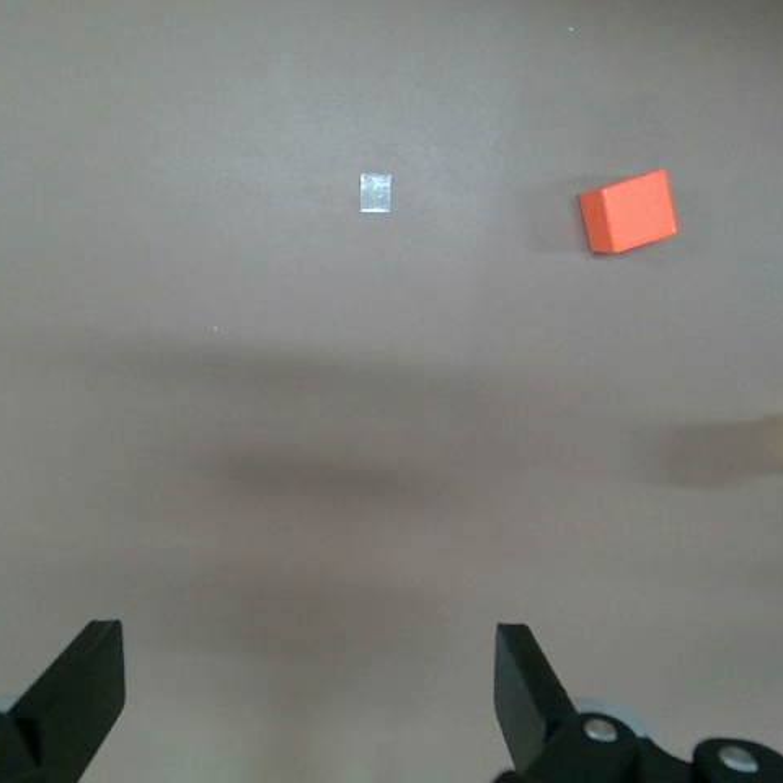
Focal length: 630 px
Figure out the three-component gripper-frame offset to the red block seen at (627, 212).
A. left: 8.6 inches / up: 6.9 inches / forward: 12.8 inches
B. left: 8.6 inches / down: 6.9 inches / forward: 12.8 inches
C. right: 8.6 inches / up: 6.9 inches / forward: 12.8 inches
D. right: 8.6 inches / down: 6.9 inches / forward: 12.8 inches

C. right: 8.6 inches / up: 6.9 inches / forward: 12.8 inches

